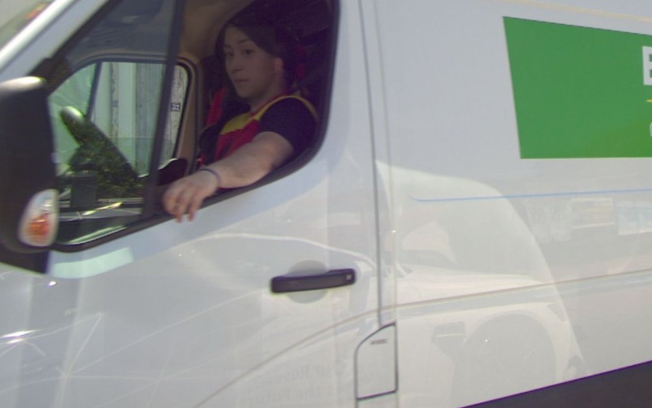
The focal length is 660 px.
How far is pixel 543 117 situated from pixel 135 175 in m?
1.45

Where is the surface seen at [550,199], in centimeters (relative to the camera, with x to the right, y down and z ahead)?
(81, -1, 232)

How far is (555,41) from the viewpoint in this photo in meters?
2.41

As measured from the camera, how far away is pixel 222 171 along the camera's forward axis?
4.86ft

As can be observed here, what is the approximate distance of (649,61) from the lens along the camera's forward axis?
265cm

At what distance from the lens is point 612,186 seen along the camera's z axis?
2472 mm

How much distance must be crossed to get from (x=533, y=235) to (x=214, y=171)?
126cm

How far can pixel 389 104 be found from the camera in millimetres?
2481

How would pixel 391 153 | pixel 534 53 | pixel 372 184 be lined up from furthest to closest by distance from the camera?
1. pixel 534 53
2. pixel 391 153
3. pixel 372 184

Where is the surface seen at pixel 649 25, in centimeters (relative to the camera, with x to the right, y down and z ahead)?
(138, -73, 267)

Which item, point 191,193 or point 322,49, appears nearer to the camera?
point 191,193

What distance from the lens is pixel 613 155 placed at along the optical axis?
8.19 ft

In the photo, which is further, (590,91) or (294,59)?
(590,91)

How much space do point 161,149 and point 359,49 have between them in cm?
102

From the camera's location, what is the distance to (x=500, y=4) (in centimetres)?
232

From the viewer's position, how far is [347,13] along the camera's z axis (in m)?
2.31

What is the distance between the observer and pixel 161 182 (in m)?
1.70

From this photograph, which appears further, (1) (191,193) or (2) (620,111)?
(2) (620,111)

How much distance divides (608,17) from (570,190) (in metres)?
0.75

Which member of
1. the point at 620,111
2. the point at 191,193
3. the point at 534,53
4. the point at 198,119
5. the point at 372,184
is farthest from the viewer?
the point at 620,111

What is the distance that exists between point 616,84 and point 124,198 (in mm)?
1909

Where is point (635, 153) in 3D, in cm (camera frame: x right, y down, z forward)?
(124, -19, 255)

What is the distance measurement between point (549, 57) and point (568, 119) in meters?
0.24
